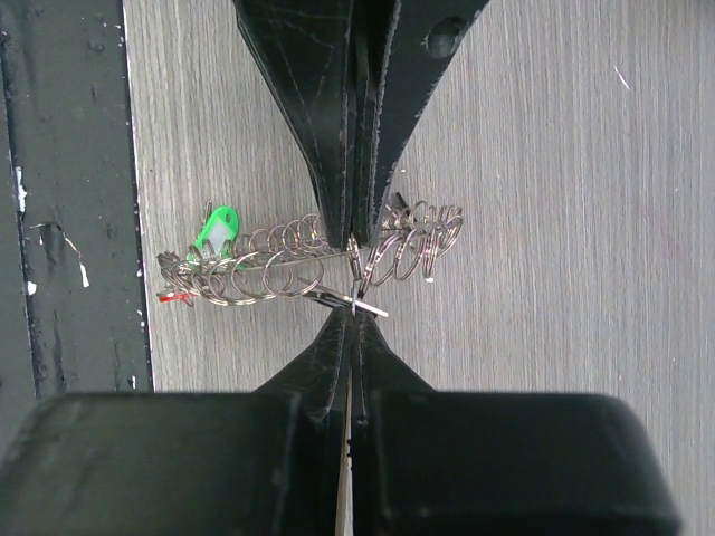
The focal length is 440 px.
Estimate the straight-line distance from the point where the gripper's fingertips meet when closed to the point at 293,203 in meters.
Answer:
0.154

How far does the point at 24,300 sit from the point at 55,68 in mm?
130

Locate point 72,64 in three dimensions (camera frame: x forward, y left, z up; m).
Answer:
(0.243, 0.161, 0.114)

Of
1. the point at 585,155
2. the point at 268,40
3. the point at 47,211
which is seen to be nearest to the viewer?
the point at 268,40

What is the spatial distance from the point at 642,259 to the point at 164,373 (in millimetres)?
390

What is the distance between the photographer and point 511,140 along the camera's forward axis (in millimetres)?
332

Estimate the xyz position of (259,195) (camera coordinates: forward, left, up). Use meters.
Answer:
(0.279, 0.063, 0.046)

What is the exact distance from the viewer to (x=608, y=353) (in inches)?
14.65

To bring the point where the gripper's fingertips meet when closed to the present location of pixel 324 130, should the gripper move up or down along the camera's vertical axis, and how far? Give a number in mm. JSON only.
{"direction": "up", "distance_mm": 49}

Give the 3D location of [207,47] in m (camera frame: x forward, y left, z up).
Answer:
(0.264, 0.092, 0.134)

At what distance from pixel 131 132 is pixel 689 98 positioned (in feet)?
1.481

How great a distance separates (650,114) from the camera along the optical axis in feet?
1.218

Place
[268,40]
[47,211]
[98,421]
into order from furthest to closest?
[47,211] > [268,40] > [98,421]

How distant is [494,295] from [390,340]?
90 mm

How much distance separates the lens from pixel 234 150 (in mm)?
272

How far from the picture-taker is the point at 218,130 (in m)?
0.269

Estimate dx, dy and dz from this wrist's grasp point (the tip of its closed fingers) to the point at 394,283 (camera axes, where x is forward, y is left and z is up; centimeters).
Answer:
(16.1, -2.8, 0.7)

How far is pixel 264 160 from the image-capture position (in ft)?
0.912

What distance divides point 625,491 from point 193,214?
0.886 ft

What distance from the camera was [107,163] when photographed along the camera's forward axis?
0.252 m

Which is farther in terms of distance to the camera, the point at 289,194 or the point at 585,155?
the point at 585,155

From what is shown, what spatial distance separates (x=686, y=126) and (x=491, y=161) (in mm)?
205

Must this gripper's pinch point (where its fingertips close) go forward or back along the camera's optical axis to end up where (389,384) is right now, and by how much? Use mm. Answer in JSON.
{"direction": "back", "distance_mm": 66}

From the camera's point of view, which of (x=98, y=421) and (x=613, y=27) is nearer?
(x=98, y=421)

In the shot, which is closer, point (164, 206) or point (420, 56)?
point (420, 56)

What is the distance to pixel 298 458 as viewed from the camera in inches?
1.83

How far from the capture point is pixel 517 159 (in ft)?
1.096
